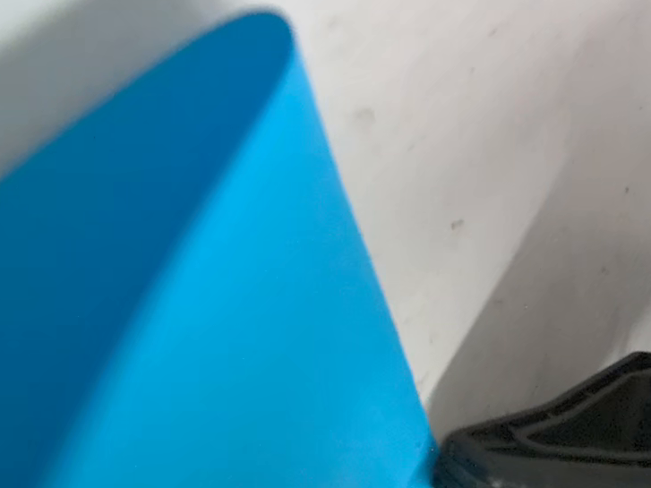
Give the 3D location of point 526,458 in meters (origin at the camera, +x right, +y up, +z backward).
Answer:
(0.037, -0.037, -0.104)

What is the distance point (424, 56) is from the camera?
0.257ft

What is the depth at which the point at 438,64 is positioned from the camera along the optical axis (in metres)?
0.081

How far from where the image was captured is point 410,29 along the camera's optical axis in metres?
0.075

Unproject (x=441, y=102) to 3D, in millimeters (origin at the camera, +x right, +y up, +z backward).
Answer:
(16, 18, -84)

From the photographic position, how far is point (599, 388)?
0.453 feet

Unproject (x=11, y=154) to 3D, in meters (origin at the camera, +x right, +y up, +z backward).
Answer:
(-0.023, 0.006, -0.049)

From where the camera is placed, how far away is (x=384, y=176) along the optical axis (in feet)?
0.258

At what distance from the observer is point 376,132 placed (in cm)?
7.5

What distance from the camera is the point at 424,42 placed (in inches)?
3.06

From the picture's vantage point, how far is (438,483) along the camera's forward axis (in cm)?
11.1

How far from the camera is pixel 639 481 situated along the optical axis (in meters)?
0.100
